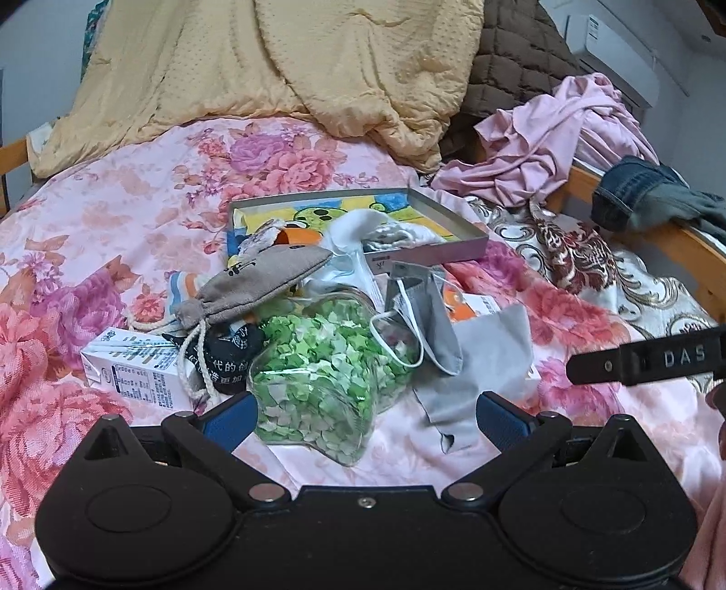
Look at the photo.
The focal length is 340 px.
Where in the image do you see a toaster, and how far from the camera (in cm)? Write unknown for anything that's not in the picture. unknown
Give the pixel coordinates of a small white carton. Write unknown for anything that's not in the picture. (132,368)
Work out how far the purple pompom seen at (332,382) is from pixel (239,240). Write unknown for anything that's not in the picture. unknown
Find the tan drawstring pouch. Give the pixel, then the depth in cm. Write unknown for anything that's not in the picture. (263,282), 26.9 cm
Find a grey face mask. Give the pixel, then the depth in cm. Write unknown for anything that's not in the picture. (427,313), 27.9 cm
